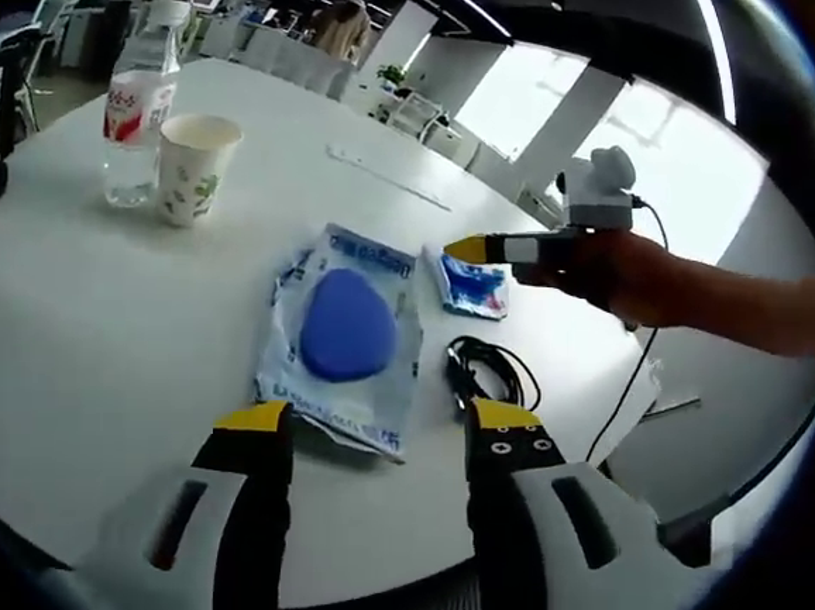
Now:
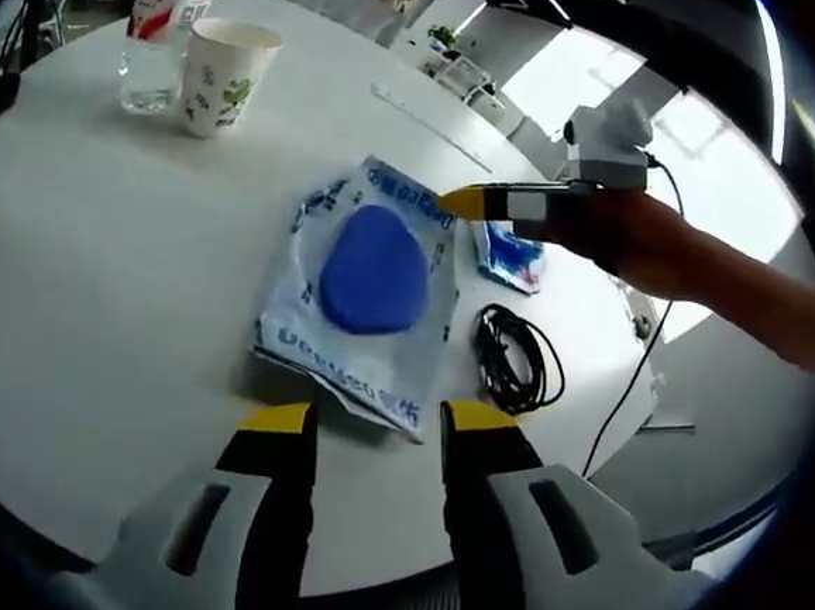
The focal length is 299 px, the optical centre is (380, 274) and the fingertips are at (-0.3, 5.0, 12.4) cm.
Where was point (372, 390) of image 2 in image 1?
[356, 425]
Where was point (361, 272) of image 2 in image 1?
[334, 330]
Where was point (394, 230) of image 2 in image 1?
[358, 287]
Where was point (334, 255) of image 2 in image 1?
[310, 318]
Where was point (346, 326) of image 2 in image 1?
[327, 376]
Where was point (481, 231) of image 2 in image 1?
[439, 272]
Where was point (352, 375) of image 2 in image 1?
[337, 414]
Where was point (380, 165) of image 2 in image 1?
[339, 231]
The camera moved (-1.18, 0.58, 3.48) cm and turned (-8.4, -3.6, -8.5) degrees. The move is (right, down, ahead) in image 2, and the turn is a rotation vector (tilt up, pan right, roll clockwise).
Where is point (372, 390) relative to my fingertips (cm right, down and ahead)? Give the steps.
Match in image 1: (356, 425)
Lens distortion: too large to triangulate
Estimated depth: about 14.4 cm
Right of the camera: about -0.4 cm
Down from the camera: about 5.9 cm
Offset = (right, down, depth) - fingertips = (-0.4, 5.9, 14.4) - (-0.3, 5.0, 12.4) = (-0.1, 0.9, 2.0) cm
Between the fingers? no
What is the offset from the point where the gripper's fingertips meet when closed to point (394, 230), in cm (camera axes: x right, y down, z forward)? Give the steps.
Match in image 1: (358, 287)
Lens distortion: small
Corrected for the turn = (358, 287) rotated by (8.4, 3.6, 8.5) degrees = (378, 241)
Disparity in x = 378 - 394 = -16 px
Pixels from centre = 378 - 380 = -2 px
Depth = (focal length * move right - pixels from centre * move ahead) / disparity = (299 * (-1.18) - (-2) * 3.48) / (-16) = (-352.82 - (-6.96)) / (-16) = -345.86 / (-16) = 21.6 cm
Right of the camera = (x - centre x) * depth / focal length = (394 - 380) * 21.6 / 299 = 1.0 cm
Down from the camera = (y - centre y) * depth / focal length = (230 - 274) * 21.6 / 299 = -3.2 cm
Offset = (right, down, depth) - fingertips = (1.0, -3.2, 21.6) - (-0.3, 5.0, 12.4) = (1.3, -8.2, 9.2) cm
Between the fingers? no
